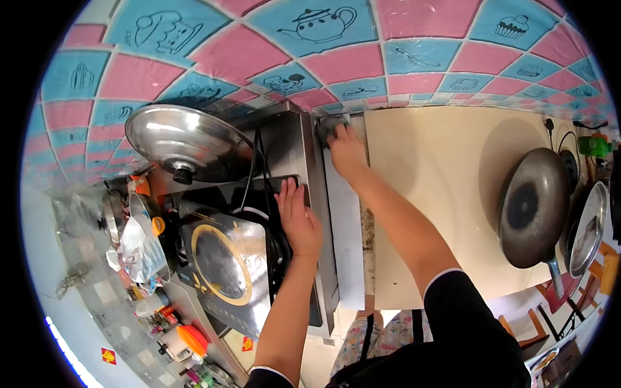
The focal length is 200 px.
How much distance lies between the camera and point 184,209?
1.240 ft

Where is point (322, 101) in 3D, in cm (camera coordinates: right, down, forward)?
(-0.4, -19.1, 37.1)

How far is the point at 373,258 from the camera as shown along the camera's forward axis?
54.6cm

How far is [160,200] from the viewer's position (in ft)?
2.192

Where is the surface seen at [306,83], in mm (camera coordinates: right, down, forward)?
(-27, -167, 263)

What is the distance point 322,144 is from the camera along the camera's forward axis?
51.7 cm

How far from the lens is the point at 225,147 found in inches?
11.87

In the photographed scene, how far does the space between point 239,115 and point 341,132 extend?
235 millimetres

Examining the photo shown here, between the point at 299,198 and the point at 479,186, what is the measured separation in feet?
1.504

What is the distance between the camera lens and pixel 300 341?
11.46 inches

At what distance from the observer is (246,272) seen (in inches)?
14.06

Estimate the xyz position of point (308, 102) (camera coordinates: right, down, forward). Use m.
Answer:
(-0.033, -0.184, 0.365)

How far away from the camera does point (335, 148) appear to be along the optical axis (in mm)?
420

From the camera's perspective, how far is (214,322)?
0.808 meters

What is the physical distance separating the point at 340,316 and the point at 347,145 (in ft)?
4.884

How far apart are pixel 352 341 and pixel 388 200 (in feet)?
1.701
